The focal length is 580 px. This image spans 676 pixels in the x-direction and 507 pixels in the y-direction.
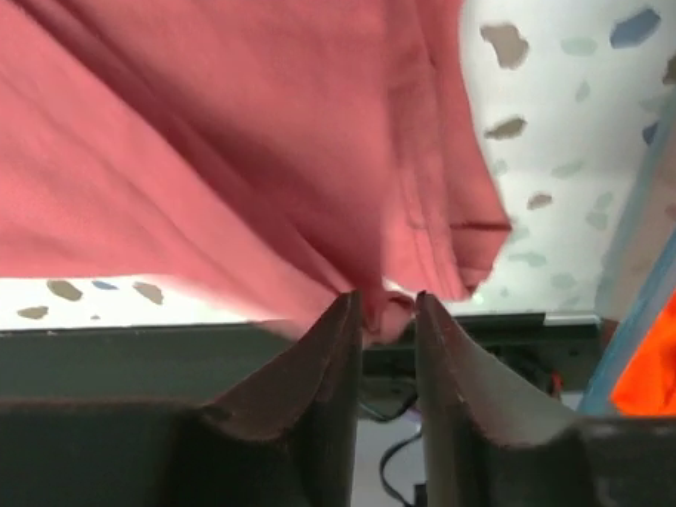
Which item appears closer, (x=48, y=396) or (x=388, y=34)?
(x=388, y=34)

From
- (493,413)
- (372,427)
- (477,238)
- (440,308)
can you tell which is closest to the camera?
(493,413)

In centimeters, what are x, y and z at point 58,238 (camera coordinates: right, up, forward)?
(-11.4, 0.6, 24.8)

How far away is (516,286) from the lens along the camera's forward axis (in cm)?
28.8

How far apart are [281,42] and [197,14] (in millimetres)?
26

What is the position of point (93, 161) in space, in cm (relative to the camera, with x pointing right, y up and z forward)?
(-8.8, 3.3, 21.7)

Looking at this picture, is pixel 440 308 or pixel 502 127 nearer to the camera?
pixel 440 308

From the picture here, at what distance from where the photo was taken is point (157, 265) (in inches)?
10.29

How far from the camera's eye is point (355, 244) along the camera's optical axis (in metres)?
0.25

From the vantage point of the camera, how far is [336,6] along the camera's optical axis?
0.565 feet

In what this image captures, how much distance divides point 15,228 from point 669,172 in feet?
0.85

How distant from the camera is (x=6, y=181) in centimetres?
22.8

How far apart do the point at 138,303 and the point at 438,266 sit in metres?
0.16

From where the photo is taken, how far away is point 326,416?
73mm

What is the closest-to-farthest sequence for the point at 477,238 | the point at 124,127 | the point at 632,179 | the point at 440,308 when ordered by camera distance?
the point at 440,308 < the point at 124,127 < the point at 632,179 < the point at 477,238

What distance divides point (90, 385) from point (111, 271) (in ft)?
0.46

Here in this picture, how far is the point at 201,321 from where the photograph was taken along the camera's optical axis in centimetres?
32.0

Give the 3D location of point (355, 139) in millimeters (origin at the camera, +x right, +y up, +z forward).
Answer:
(7, 40, 206)

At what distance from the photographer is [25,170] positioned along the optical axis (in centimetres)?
22.3

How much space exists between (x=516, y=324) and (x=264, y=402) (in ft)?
0.86

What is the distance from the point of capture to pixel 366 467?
480mm

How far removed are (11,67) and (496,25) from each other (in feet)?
0.50

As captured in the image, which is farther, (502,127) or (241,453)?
(502,127)
